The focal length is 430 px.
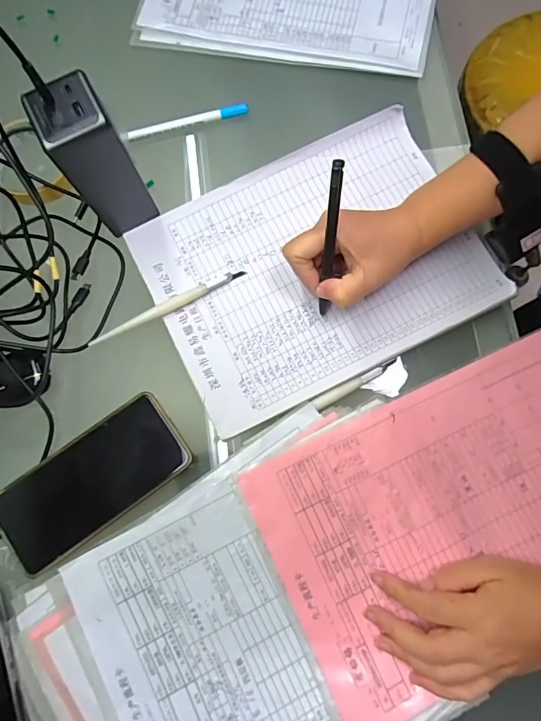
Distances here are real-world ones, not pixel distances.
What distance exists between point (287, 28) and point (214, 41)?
7.8 centimetres

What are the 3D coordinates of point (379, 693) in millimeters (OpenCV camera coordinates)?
(82, 249, 325)

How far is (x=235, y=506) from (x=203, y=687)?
0.134 metres

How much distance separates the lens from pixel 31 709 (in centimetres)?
33.2

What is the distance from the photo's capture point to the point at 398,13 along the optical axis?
45.4 cm

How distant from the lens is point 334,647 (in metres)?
0.334

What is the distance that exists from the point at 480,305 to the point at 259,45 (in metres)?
0.348

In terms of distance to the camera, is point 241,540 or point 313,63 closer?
point 241,540

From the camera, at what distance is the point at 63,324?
1.262 feet

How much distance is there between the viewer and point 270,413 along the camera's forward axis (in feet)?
1.214

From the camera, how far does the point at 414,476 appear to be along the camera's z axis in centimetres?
35.4

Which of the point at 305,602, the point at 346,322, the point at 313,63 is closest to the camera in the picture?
the point at 305,602

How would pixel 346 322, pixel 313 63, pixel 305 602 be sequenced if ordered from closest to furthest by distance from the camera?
pixel 305 602, pixel 346 322, pixel 313 63

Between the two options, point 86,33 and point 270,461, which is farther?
point 86,33

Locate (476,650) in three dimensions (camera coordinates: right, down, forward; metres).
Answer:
(0.141, 0.198, 0.297)

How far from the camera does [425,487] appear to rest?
0.353 meters

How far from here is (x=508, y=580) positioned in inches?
12.26

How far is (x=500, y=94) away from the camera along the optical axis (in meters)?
0.767

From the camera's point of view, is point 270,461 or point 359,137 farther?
point 359,137

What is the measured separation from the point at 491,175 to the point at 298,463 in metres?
0.267

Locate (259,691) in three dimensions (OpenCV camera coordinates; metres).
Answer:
(-0.008, 0.250, 0.328)

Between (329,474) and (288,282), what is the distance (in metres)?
0.173

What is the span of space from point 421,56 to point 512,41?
0.533 meters
